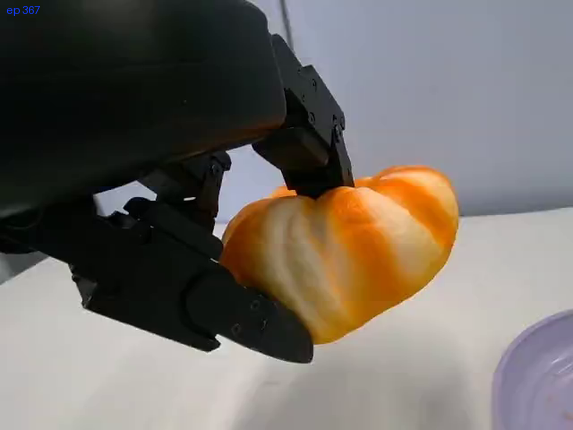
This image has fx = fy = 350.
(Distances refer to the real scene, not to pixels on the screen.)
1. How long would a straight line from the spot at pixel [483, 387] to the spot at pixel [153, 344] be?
26.6 cm.
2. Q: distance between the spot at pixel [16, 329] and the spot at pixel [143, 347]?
19.2 cm.
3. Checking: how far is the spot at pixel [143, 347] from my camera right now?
31.9 cm.
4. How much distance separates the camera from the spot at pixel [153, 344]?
32.0 cm.
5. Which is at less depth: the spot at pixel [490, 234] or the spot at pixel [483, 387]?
The spot at pixel [483, 387].
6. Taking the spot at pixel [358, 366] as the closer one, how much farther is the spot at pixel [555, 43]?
10.4 cm.
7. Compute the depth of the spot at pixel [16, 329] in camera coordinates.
39.4 cm.
